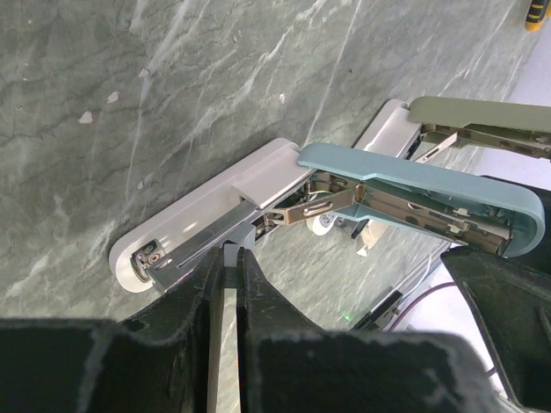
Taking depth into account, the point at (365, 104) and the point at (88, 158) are 17.4 centimeters apart.
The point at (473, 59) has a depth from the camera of 34.1 centimeters.
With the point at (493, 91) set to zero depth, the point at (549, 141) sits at -21.6 centimeters.
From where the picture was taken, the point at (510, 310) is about 15.4 centimeters away.
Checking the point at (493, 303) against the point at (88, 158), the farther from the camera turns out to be the point at (493, 303).
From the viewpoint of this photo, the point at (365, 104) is 24.1 centimeters away.
